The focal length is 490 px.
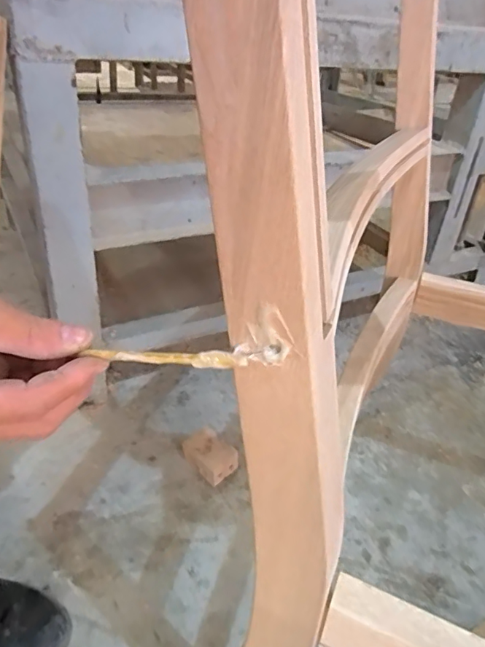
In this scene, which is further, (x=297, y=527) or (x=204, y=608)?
(x=204, y=608)

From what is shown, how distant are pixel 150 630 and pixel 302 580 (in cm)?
49.4

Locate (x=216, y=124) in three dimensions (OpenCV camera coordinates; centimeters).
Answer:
(-0.9, -7.1, 17.1)

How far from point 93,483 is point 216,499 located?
0.695 feet

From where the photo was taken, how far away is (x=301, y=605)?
30.3 centimetres

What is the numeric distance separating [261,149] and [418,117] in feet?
1.549

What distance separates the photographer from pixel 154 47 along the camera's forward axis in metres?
0.690

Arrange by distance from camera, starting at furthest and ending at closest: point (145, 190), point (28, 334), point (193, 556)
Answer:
point (145, 190) → point (193, 556) → point (28, 334)

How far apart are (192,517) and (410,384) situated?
0.590 metres

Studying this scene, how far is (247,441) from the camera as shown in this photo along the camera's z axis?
0.810ft

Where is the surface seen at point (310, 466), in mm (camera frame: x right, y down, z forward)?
(33, 69, 239)

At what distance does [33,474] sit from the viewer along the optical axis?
85.4cm

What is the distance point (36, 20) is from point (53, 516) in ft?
2.367

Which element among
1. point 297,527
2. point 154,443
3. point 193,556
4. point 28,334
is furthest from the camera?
point 154,443

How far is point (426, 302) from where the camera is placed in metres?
0.681

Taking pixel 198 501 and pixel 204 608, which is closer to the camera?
pixel 204 608

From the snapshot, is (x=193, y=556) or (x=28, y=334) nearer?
(x=28, y=334)

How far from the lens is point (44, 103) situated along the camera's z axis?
0.659 meters

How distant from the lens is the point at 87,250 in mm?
798

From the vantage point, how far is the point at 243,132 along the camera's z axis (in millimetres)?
169

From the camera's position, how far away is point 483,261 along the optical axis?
1.411 metres

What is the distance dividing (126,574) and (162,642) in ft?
0.355

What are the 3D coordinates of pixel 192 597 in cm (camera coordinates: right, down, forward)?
(-7.0, 38.9, 71.7)
